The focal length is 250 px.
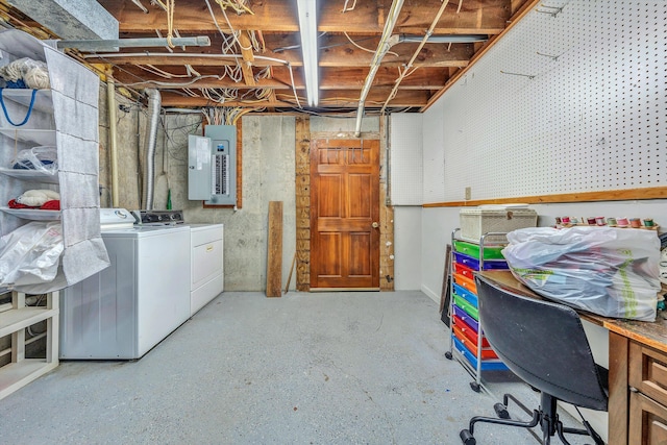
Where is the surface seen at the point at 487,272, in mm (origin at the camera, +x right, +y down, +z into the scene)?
(925, 301, 1506)

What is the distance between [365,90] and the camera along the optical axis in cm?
279

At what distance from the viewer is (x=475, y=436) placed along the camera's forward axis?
135 cm

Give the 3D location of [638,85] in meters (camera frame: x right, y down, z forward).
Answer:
(1.45, -0.65, 1.19)

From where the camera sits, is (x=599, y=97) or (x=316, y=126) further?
(x=316, y=126)

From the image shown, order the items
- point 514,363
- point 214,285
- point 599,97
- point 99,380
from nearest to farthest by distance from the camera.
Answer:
point 514,363
point 599,97
point 99,380
point 214,285

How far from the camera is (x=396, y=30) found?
82.4 inches

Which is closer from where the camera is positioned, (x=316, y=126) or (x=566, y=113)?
(x=566, y=113)

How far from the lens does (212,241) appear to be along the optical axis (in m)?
3.27

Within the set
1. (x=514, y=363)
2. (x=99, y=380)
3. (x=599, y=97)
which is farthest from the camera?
(x=99, y=380)

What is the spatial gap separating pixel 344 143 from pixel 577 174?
275cm

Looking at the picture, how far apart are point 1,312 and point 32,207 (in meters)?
0.87

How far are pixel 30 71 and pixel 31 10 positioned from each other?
42cm

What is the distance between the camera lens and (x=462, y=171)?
9.01ft

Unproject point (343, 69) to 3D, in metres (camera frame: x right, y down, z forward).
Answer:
(0.12, -1.82, 2.97)

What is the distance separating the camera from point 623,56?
1.25 meters

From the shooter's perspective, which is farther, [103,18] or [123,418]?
[103,18]

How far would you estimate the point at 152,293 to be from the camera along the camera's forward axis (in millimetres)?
2133

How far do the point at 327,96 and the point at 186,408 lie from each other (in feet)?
11.5

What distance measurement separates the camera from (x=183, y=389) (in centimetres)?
168

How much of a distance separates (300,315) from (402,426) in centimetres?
167

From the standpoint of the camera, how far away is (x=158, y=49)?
7.85 ft

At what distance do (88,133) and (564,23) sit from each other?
3.16m
